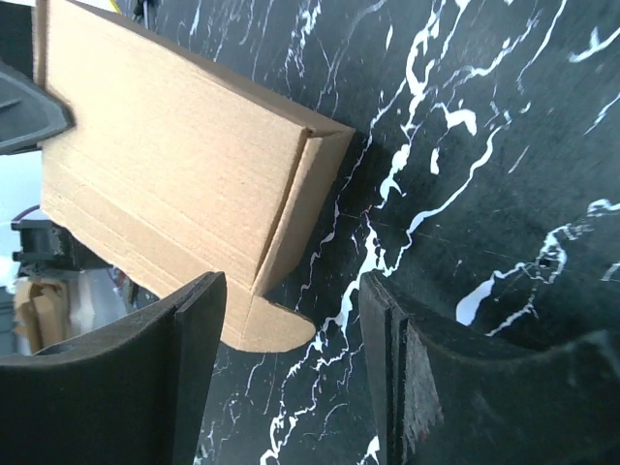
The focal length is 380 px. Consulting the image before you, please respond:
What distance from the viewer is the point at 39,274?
0.55m

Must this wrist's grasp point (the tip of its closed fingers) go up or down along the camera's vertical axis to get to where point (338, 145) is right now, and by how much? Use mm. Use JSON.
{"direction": "up", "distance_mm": 62}

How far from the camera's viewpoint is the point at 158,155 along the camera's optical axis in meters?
0.20

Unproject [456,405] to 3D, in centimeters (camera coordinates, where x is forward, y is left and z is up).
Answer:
(6.7, -2.6, -3.0)

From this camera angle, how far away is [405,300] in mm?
112

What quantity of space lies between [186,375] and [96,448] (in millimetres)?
43

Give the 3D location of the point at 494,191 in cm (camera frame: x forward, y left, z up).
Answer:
(14.9, -7.2, 1.8)

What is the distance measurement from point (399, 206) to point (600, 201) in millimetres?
81

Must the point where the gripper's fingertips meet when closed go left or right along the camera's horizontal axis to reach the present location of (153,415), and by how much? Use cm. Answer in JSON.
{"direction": "left", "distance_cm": 2.8}

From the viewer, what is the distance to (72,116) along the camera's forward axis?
0.22 meters

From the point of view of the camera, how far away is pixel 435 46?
167 mm

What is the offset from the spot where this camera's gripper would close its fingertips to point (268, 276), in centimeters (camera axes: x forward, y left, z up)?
(4.8, 1.4, -0.4)

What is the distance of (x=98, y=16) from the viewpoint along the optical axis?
0.20 meters

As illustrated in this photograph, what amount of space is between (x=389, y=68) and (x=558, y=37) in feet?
0.25

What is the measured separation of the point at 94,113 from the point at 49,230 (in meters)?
0.42

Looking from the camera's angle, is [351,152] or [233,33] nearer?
[351,152]

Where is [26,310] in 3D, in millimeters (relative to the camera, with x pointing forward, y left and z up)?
(877, 661, -173)

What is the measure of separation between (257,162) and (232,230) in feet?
0.13

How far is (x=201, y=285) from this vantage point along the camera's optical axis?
0.13m

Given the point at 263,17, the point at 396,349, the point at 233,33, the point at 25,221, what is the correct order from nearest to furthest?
the point at 396,349, the point at 263,17, the point at 233,33, the point at 25,221

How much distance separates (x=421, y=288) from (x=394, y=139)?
2.86 inches

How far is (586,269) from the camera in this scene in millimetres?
126

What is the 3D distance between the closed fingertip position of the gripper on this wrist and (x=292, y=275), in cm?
11.0

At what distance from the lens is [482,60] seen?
15.1 centimetres

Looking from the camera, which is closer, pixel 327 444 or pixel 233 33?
pixel 327 444

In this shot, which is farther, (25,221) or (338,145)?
(25,221)

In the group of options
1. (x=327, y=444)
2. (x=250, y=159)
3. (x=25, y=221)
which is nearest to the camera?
(x=250, y=159)
